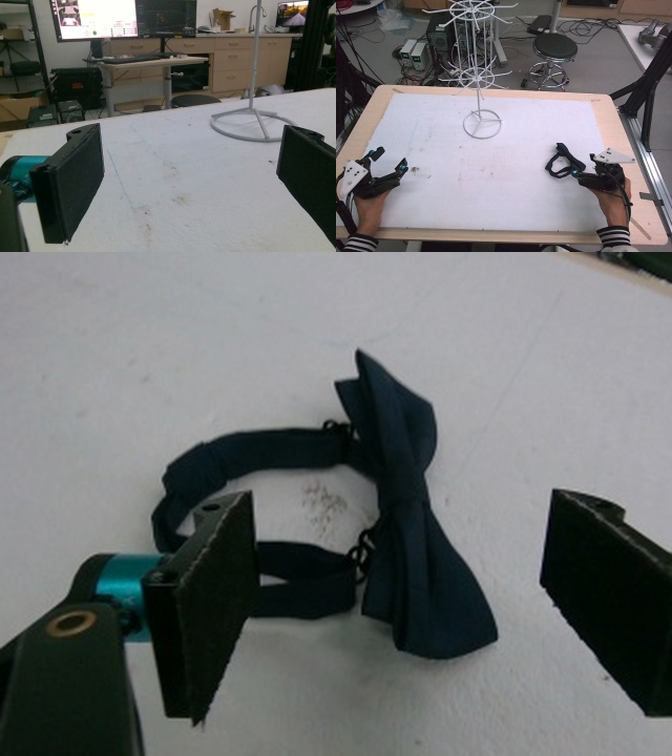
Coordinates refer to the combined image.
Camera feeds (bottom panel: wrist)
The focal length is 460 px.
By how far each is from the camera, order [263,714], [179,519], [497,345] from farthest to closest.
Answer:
[497,345], [179,519], [263,714]

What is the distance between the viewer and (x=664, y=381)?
0.834ft

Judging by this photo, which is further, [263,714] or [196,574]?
[263,714]

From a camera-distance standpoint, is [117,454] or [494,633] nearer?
[494,633]

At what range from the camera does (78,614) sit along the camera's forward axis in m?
0.065

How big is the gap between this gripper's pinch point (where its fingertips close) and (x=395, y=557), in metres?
0.034

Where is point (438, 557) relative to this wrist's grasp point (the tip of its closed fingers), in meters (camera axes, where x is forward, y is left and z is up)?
(0.040, -0.021, -0.012)

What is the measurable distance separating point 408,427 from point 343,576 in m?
0.074

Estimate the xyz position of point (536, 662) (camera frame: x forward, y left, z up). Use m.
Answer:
(0.153, -0.069, -0.054)

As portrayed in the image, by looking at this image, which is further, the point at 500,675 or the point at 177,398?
the point at 177,398

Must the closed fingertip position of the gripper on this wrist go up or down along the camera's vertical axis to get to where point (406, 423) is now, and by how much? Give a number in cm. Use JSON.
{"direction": "up", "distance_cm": 4.0}

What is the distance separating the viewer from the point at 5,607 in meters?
0.151

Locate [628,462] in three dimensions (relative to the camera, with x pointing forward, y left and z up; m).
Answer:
(0.213, -0.141, 0.020)

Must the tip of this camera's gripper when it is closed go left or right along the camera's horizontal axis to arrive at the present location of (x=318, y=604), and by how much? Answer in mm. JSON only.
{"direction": "left", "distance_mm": 19}

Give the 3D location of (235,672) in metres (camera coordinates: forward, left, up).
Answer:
(0.144, 0.031, -0.053)

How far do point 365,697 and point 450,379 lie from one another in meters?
0.166

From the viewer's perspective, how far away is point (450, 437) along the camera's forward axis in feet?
0.697

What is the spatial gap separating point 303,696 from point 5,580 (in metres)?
0.108

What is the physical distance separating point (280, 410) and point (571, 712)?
0.166 meters

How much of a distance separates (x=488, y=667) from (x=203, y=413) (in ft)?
0.519

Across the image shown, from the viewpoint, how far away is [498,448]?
211 millimetres

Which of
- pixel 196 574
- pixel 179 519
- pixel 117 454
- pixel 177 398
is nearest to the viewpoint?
pixel 196 574

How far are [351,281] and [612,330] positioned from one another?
0.167 metres

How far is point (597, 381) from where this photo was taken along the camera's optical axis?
248 millimetres

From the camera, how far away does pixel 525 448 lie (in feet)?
0.698

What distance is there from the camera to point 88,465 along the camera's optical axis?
18.7cm

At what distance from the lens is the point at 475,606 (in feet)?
0.497
